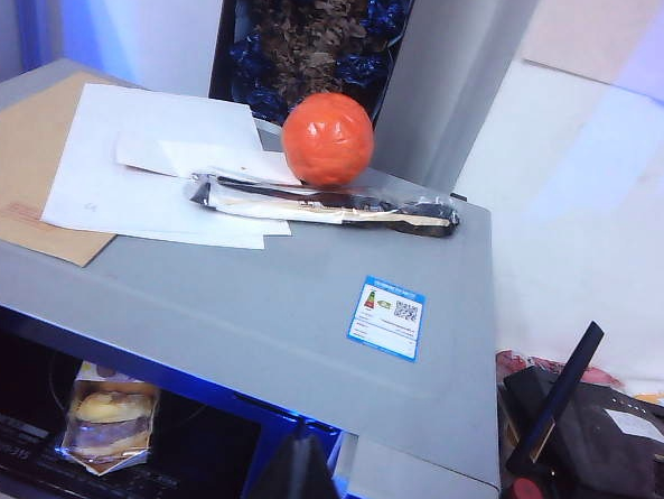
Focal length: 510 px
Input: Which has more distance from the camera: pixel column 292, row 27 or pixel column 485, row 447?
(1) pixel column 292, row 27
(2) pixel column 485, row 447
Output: 1
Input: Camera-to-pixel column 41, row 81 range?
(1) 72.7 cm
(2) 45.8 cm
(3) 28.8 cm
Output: 2
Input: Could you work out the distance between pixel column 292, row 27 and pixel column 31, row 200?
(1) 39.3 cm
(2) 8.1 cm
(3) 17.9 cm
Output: 1
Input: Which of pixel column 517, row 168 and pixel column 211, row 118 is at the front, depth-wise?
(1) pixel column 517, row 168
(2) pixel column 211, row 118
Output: 2
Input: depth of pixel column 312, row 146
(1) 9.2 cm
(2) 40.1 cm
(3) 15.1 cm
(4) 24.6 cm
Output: 2
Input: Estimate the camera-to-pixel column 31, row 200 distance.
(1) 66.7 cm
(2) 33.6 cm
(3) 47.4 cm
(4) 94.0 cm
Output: 2
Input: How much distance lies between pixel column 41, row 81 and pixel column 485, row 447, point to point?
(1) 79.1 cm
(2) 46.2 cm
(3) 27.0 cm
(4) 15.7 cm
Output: 2
